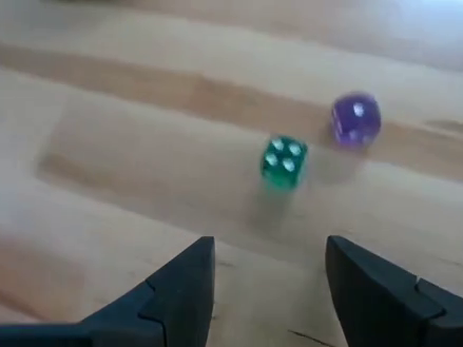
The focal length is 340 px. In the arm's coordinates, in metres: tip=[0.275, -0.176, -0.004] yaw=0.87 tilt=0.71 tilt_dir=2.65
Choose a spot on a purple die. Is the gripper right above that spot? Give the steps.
Purple die: at (355, 119)
Where the gripper would land: (278, 251)
Error right in the image ≈ 0.030 m
Error up in the image ≈ 0.045 m
Image right, in the arm's axes = (cos(yaw), sin(yaw)) = (cos(0.87), sin(0.87)) = (0.645, 0.764)
Image up, in the arm's axes = (-sin(yaw), cos(yaw)) = (-0.764, 0.645)
Move = error right × image right + error up × image up = 0.030 × (0.645, 0.764) + 0.045 × (-0.764, 0.645) = (-0.015, 0.052) m
Target = tip + move = (0.275, -0.176) + (-0.015, 0.052) = (0.260, -0.124) m
Distance to move = √((-0.015)² + 0.052²) = 0.054 m
Lined up (within 0.02 m)? 0.054 ≥ 0.02, so no
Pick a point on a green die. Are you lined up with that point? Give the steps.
Green die: at (284, 161)
Where the gripper would land: (278, 251)
Error right in the image ≈ 0.004 m
Error up in the image ≈ 0.029 m
Image right, in the arm's axes = (cos(yaw), sin(yaw)) = (cos(0.87), sin(0.87)) = (0.645, 0.764)
Image up, in the arm's axes = (-sin(yaw), cos(yaw)) = (-0.764, 0.645)
Move = error right × image right + error up × image up = 0.004 × (0.645, 0.764) + 0.029 × (-0.764, 0.645) = (-0.020, 0.022) m
Target = tip + move = (0.275, -0.176) + (-0.020, 0.022) = (0.255, -0.154) m
Distance to move = √((-0.020)² + 0.022²) = 0.030 m
Lined up (within 0.02 m)? 0.030 ≥ 0.02, so no
